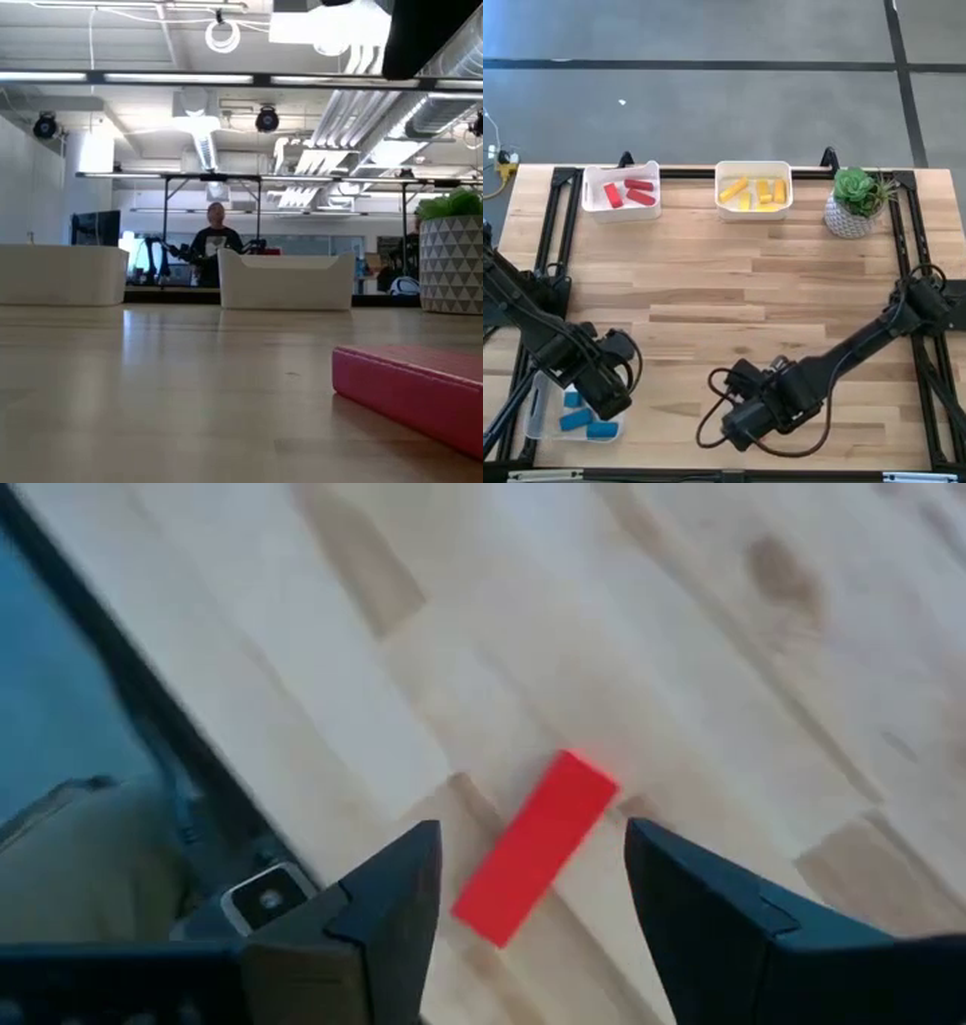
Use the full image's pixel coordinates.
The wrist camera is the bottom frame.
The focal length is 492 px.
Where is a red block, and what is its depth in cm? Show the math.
Location: (536, 849)
Opposite edges: (473, 929), (593, 766)
Span in pixels = sqrt((593 - 473)**2 + (929 - 766)**2) = 202 px
Physical span ~ 9.1 cm
Depth = focal length * physical span / span in pixels = 492 * 9.1 / 202 = 22.2 cm
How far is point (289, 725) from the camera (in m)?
0.24
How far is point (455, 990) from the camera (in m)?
0.24
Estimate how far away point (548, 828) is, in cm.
21.0
